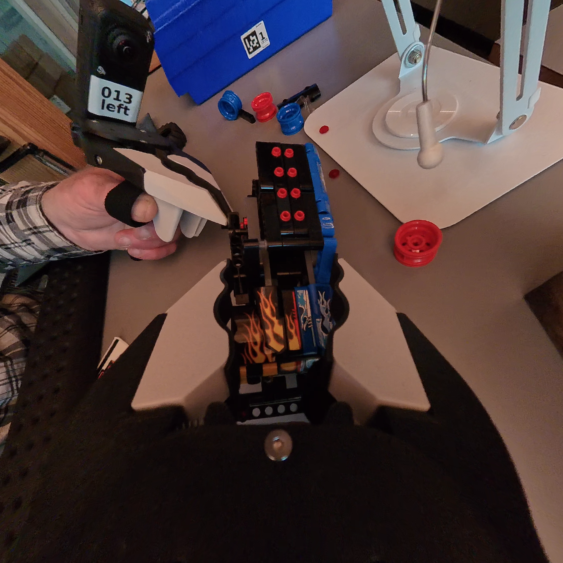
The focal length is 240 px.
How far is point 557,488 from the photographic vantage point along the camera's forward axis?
119 mm

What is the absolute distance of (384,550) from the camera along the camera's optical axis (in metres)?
0.037

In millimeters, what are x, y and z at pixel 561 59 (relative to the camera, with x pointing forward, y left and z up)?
(211, -250, 198)

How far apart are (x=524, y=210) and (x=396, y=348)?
0.188m

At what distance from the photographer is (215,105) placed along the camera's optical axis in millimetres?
405

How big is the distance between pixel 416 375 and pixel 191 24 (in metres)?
0.500

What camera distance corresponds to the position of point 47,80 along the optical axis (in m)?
3.074

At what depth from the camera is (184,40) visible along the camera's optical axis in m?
0.345

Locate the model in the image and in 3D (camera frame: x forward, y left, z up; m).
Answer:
(289, 231), at (0.132, -0.004, 0.028)

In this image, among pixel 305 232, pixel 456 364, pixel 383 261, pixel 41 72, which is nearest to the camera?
pixel 305 232

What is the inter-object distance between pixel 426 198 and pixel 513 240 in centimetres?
6.8

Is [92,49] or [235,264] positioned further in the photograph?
[92,49]

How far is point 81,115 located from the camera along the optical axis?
20.4cm

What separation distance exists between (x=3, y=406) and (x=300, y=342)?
0.364 m

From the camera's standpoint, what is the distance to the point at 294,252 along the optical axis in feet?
0.467

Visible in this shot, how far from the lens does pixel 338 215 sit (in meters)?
0.231

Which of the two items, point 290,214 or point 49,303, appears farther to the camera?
point 49,303

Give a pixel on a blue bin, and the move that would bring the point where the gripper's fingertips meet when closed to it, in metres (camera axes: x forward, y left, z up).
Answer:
[237, 39], offset (0.214, 0.068, 0.360)

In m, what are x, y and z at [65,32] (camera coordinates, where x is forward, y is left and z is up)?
(3.269, 2.984, 3.439)
